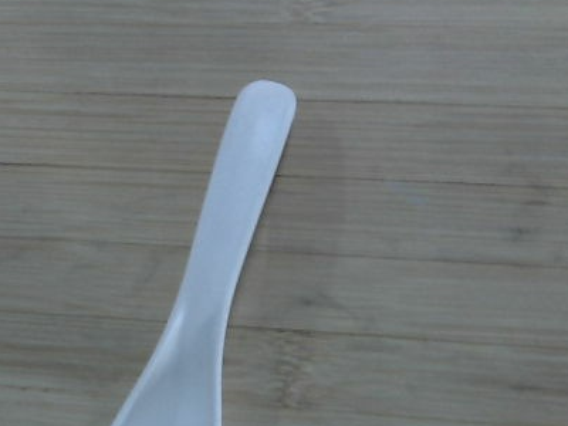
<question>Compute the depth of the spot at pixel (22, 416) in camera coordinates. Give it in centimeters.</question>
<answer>around 20.0 centimeters</answer>
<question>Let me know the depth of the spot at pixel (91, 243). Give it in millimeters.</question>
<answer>around 200 millimeters</answer>
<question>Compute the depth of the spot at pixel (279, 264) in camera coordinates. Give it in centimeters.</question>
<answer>around 19.7 centimeters</answer>
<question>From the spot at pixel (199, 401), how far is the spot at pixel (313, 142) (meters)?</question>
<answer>around 0.082 meters</answer>
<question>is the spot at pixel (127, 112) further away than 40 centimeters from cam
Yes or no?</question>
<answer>no</answer>
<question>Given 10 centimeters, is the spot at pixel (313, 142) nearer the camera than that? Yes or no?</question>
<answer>no</answer>
